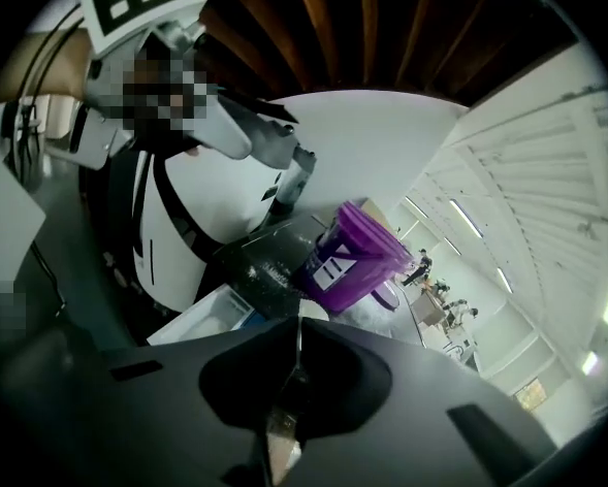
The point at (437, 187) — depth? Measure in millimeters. It's roughly 2913 mm from the lens.
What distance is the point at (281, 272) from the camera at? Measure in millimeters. 277 mm, roughly.
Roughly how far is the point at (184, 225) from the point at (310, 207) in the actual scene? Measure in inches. It comes to 52 in.
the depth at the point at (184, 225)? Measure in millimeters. The camera is 387 mm from the point at (184, 225).
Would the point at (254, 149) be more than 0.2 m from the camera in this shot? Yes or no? yes
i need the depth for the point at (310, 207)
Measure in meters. The camera is 1.60 m from the point at (310, 207).
